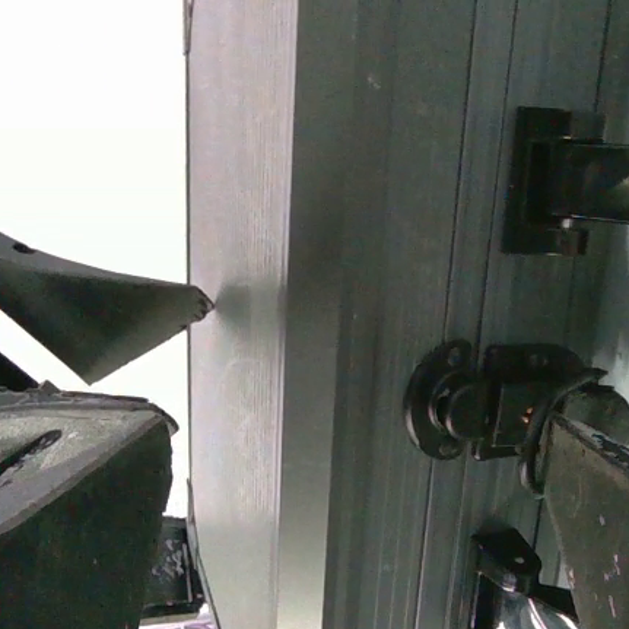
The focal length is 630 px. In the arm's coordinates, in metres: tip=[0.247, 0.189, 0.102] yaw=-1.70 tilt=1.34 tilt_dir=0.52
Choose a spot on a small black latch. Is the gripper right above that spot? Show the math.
Small black latch: at (473, 407)
Going straight down, the gripper lands at: (468, 420)
Gap right in the picture ≈ 0.000 m
Gap up in the picture ≈ 0.003 m
Picture right, in the arm's axes = (cos(yaw), sin(yaw)) = (cos(-1.70), sin(-1.70)) = (-0.129, -0.992)
Picture up, in the arm's axes = (-sin(yaw), cos(yaw)) = (0.992, -0.129)
Move = gap right * picture right + gap up * picture up = 0.000 * (-0.129, -0.992) + 0.003 * (0.992, -0.129) = (0.003, 0.000) m
New position = tip + move = (0.247, 0.189) + (0.003, 0.000) = (0.250, 0.189) m
Distance to move = sqrt(0.003^2 + 0.000^2) = 0.003 m
Lined up (within 0.02 m)? 0.003 < 0.02, so yes
